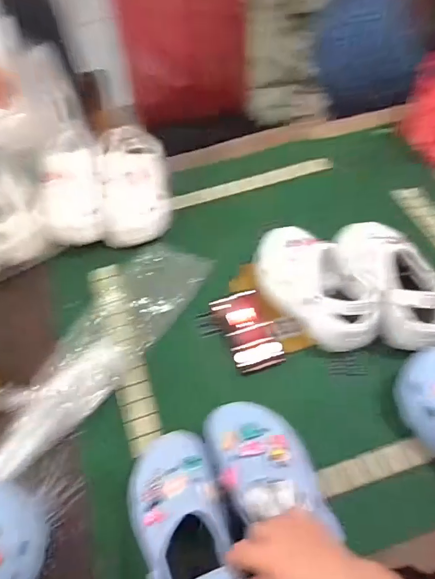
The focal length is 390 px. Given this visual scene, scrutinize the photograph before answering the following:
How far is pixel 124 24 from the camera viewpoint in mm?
1884

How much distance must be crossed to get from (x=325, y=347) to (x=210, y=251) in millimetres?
624

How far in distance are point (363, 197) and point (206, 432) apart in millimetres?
800

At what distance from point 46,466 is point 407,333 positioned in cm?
57.0

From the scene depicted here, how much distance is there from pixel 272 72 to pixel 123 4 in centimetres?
82.1

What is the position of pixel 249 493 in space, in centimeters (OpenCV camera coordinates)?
(3.5, 22.9, 39.2)

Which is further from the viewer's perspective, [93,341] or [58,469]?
[93,341]

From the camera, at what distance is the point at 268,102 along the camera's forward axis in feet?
7.943

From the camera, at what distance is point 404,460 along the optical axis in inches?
19.47

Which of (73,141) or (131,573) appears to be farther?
(73,141)

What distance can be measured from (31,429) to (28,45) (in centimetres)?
103.1

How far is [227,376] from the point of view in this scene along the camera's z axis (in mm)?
695

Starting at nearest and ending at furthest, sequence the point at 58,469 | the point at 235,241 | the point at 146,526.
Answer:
the point at 146,526, the point at 58,469, the point at 235,241

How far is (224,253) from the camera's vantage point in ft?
3.970

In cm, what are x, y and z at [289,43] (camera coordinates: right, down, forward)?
(36.1, -110.9, 227.6)

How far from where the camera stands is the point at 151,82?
2026mm

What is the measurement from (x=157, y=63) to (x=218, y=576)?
6.647 feet

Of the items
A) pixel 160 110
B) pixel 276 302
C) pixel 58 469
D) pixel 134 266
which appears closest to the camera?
pixel 58 469

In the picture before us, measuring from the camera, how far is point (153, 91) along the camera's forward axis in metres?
2.041

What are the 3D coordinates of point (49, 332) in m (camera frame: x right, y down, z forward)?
(-0.294, 0.089, 0.716)

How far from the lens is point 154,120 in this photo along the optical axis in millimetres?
2107

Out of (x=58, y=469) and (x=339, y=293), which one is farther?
(x=339, y=293)

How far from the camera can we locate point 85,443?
55.5 centimetres
